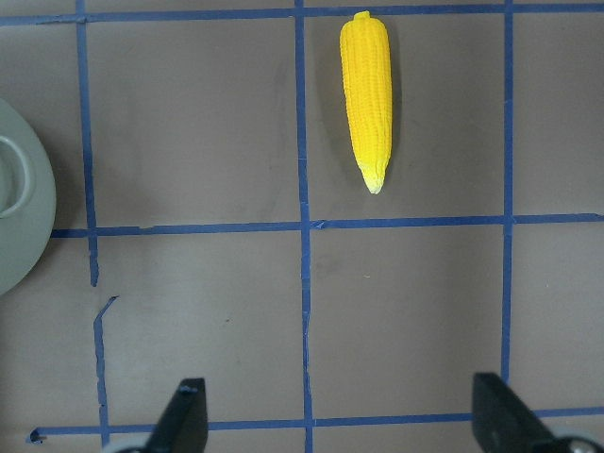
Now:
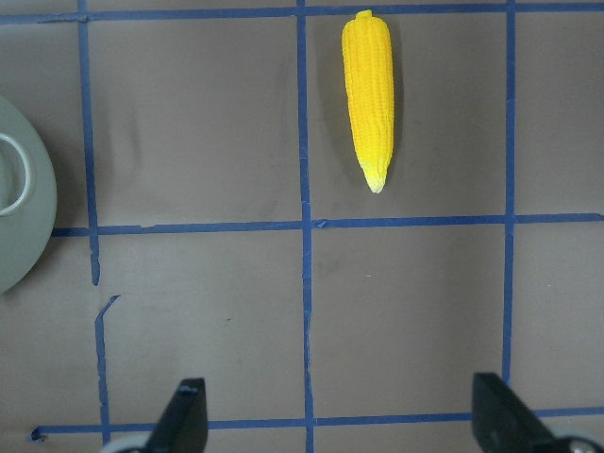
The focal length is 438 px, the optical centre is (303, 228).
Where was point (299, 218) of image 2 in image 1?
[298, 219]
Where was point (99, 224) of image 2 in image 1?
[98, 225]
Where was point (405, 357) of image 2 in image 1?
[404, 357]
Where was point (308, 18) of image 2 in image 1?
[306, 19]
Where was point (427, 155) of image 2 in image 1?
[425, 155]
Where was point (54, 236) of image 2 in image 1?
[53, 237]
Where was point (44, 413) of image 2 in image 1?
[44, 415]
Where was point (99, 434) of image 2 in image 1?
[98, 435]
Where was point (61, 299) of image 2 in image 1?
[60, 300]
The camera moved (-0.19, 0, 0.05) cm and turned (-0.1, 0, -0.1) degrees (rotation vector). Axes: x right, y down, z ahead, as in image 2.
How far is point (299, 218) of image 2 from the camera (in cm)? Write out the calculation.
Same point in image 1: (298, 219)
Lens distortion: small
Without the rotation = (298, 219) rotated by (0.1, 0, 0.1) degrees = (298, 218)
Shift in x = 298 - 299 = -1 px, too small to triangulate
Depth by eye ~ 50.3 cm
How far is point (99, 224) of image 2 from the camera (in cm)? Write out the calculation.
Same point in image 1: (98, 225)
Lens distortion: small
Without the rotation = (98, 225) rotated by (0.1, 0, 0.1) degrees = (98, 224)
Shift in x = 98 - 99 = -1 px, too small to triangulate
Depth by eye ~ 49.9 cm
